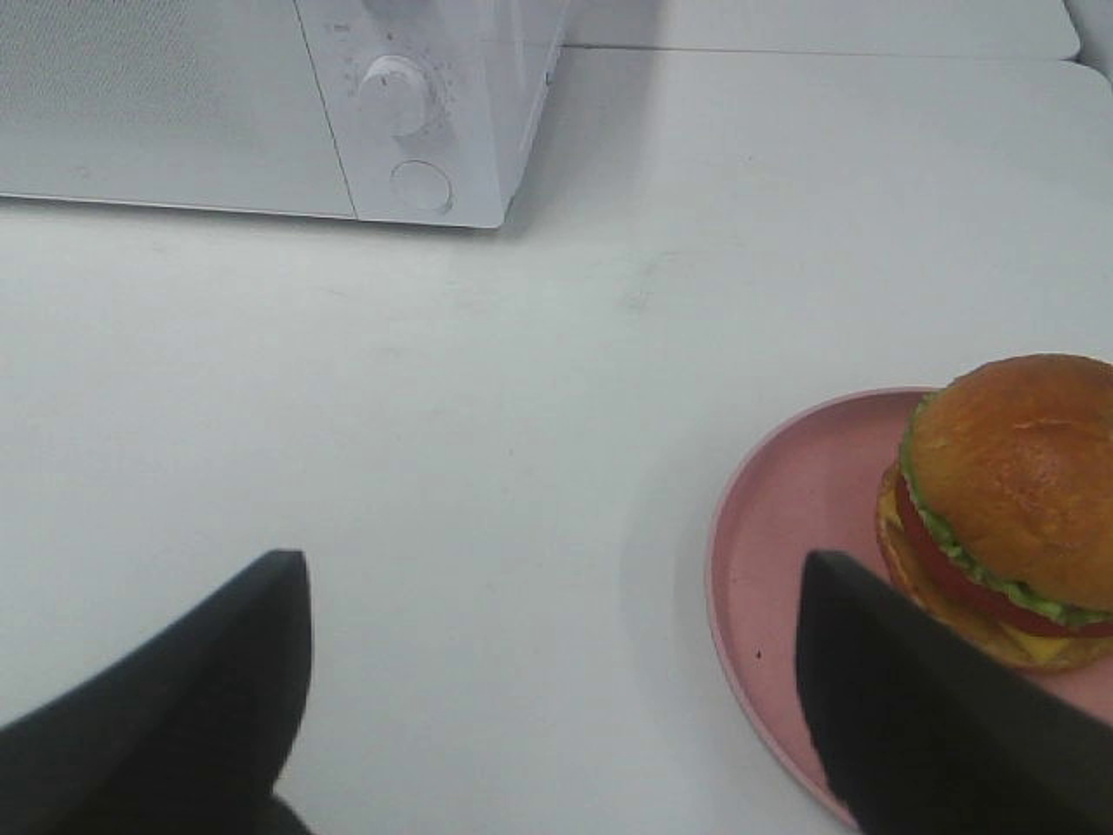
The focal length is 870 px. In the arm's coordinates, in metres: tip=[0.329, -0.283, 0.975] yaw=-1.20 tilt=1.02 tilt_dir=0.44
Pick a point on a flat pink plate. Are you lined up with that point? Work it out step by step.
Flat pink plate: pixel (800, 522)
Going straight down, the gripper lands: below the picture
Offset right in the picture ≈ 0.090 m
Offset up in the picture ≈ 0.141 m
Picture right, in the arm's axes = (cos(yaw), sin(yaw)) = (cos(-1.20), sin(-1.20)) = (0.362, -0.932)
Picture up, in the arm's axes = (-sin(yaw), cos(yaw)) = (0.932, 0.362)
Move = offset right * picture right + offset up * picture up = 0.090 * (0.362, -0.932) + 0.141 * (0.932, 0.362) = (0.164, -0.033) m
Target = tip + move = (0.329, -0.283) + (0.164, -0.033) = (0.493, -0.316) m
Distance to move = sqrt(0.164^2 + (-0.033)^2) = 0.167 m
Lined up (within 0.02 m)? 0.167 >= 0.02, so no
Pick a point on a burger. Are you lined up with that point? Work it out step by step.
Burger: pixel (1009, 505)
Going straight down, the gripper lands: below the picture
Offset right in the picture ≈ 0.145 m
Offset up in the picture ≈ 0.101 m
Picture right, in the arm's axes = (cos(yaw), sin(yaw)) = (cos(-1.20), sin(-1.20)) = (0.362, -0.932)
Picture up, in the arm's axes = (-sin(yaw), cos(yaw)) = (0.932, 0.362)
Move = offset right * picture right + offset up * picture up = 0.145 * (0.362, -0.932) + 0.101 * (0.932, 0.362) = (0.147, -0.099) m
Target = tip + move = (0.329, -0.283) + (0.147, -0.099) = (0.476, -0.382) m
Distance to move = sqrt(0.147^2 + (-0.099)^2) = 0.177 m
Lined up (within 0.02 m)? 0.177 >= 0.02, so no
